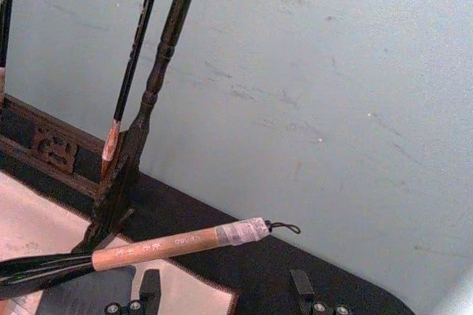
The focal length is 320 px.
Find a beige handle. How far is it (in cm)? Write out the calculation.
Location: (250, 230)
Edge pixels: (92, 263), (267, 227)
Span in the image = √((267 − 92)² + (263 − 227)²) = 179 px
Actual span ≈ 11.3 cm
Depth = focal length × actual span ÷ span in the image = 320 × 11.3 ÷ 179 = 20.2 cm
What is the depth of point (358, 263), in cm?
45.3
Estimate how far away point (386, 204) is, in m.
0.415
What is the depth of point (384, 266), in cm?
44.5
